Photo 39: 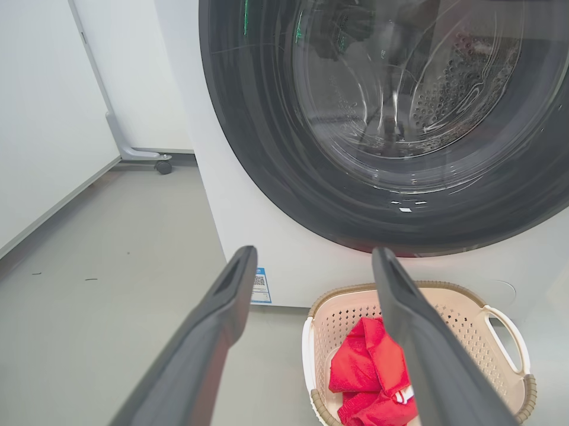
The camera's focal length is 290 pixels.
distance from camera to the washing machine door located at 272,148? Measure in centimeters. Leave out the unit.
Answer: 35.7
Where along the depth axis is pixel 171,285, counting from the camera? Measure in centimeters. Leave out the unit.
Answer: 68.1
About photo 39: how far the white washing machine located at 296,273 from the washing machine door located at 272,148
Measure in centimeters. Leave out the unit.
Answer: 24.1
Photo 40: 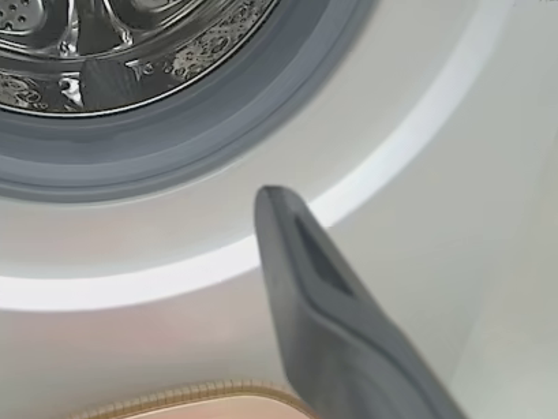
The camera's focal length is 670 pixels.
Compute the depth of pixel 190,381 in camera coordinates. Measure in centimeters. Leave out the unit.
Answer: 49.0
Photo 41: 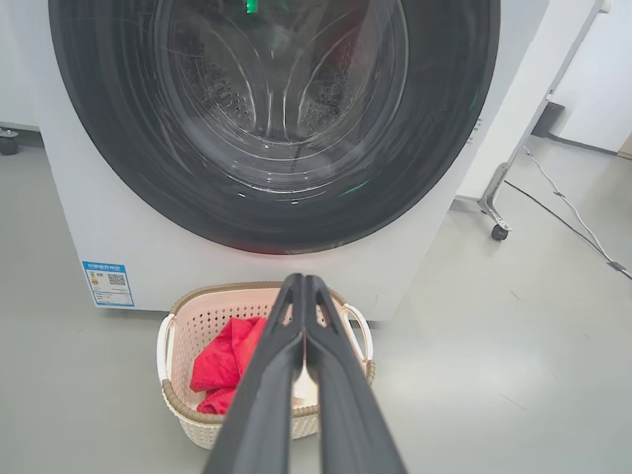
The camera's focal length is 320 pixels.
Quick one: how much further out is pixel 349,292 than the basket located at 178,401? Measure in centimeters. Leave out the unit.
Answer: 25.1
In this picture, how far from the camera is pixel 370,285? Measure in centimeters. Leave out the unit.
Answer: 58.2
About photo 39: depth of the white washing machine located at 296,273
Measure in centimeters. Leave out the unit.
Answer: 50.9
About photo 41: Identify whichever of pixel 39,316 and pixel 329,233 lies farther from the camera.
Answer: pixel 39,316
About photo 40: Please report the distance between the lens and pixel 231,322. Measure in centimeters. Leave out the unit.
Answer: 46.2
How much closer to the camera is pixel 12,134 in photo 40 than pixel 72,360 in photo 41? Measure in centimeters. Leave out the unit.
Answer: 12.1
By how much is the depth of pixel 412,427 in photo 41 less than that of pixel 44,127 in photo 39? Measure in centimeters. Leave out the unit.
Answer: 25.0
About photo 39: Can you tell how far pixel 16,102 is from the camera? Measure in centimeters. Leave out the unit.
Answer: 69.2
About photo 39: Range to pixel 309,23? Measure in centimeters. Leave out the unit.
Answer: 30.1
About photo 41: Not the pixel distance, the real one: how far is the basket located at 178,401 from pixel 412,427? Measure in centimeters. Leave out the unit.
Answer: 37.5
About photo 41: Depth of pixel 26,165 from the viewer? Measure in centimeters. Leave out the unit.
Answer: 89.1
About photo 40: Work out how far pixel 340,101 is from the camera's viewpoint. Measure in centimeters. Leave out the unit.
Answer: 39.0
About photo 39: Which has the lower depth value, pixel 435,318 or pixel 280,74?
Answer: pixel 435,318
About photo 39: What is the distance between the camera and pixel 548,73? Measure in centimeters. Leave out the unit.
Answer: 26.5
